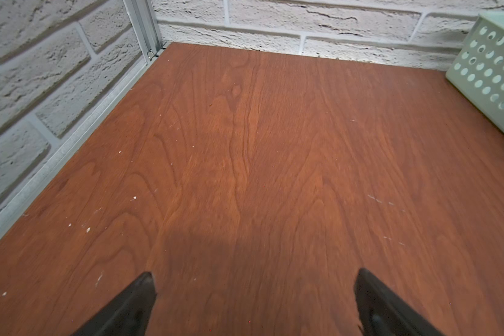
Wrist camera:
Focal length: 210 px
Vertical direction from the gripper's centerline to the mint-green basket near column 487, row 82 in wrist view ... up
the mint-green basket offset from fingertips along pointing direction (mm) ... 221
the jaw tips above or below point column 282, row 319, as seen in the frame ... above
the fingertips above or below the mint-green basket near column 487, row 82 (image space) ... below
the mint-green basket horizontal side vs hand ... right
